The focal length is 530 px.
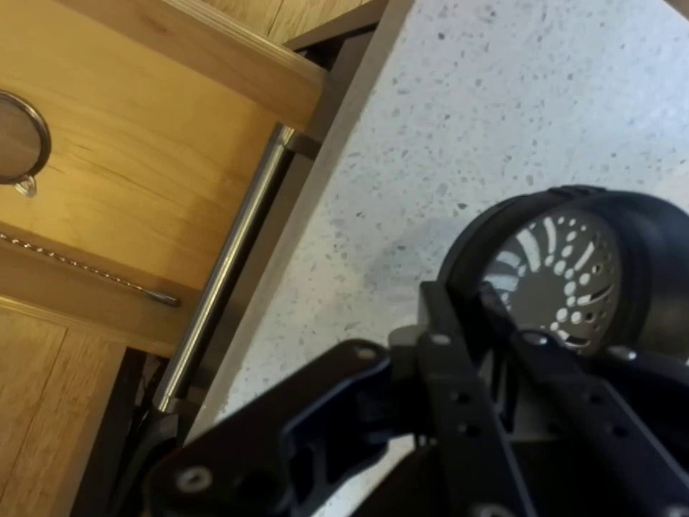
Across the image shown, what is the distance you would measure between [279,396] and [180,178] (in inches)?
16.34

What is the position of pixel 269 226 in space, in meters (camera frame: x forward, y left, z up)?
(0.274, 0.039, 0.017)

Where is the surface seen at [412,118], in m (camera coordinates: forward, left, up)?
(0.202, -0.026, 0.054)

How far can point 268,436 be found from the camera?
3.70 inches

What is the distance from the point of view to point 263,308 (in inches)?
8.55

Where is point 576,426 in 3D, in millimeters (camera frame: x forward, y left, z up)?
(90, -40, -29)

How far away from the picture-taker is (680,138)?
0.747ft

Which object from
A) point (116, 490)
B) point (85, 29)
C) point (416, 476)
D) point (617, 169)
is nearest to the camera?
point (416, 476)

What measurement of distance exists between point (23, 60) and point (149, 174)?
0.126 metres

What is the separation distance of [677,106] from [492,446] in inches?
8.12

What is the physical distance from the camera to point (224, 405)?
8.74 inches

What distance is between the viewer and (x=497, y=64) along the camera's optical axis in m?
0.202

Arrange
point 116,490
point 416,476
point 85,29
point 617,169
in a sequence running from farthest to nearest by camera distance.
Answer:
1. point 85,29
2. point 116,490
3. point 617,169
4. point 416,476

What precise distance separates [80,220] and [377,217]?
0.364 meters

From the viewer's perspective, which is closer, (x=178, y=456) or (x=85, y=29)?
(x=178, y=456)

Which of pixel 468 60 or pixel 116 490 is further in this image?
pixel 116 490

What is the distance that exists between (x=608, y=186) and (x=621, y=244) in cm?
4.3

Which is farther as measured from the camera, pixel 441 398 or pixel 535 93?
pixel 535 93

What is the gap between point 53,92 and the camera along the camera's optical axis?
0.440 meters

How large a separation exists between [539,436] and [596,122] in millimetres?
161

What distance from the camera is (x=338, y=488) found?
0.363 feet

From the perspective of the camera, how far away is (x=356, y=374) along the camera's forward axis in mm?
112

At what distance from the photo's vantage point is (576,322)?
20.3 cm
